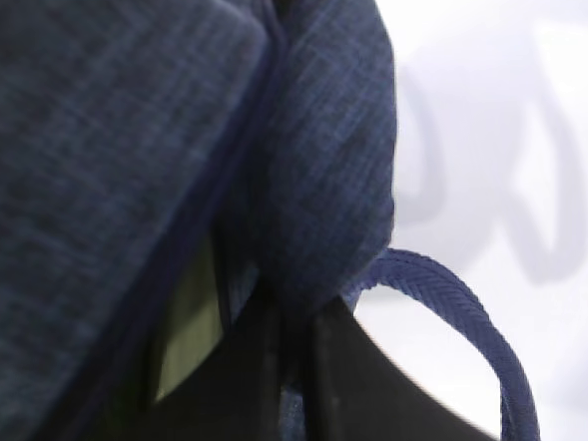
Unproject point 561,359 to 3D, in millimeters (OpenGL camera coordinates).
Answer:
(152, -79, -284)

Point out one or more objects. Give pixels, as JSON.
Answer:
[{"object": "navy webbing loop handle", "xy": [454, 310]}]

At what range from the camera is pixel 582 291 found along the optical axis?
0.28 m

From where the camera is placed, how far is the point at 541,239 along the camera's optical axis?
0.919ft

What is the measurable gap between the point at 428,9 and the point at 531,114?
89 millimetres

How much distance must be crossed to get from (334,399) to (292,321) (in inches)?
1.36

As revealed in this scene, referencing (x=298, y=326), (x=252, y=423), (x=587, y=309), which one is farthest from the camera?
(x=587, y=309)

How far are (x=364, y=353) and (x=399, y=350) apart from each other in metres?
0.24

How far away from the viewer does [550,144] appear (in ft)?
0.91

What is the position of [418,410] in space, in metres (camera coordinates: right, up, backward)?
(0.017, -0.025, -0.067)

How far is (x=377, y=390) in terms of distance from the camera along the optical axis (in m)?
0.07

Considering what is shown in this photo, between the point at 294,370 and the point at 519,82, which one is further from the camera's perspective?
the point at 519,82

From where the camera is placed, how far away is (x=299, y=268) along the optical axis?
3.93 inches

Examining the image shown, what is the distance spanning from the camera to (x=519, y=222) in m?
0.28

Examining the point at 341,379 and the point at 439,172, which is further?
the point at 439,172

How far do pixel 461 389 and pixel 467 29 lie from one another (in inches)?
8.51

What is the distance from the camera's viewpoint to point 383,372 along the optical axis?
0.08 meters

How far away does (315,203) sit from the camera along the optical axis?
0.10 meters
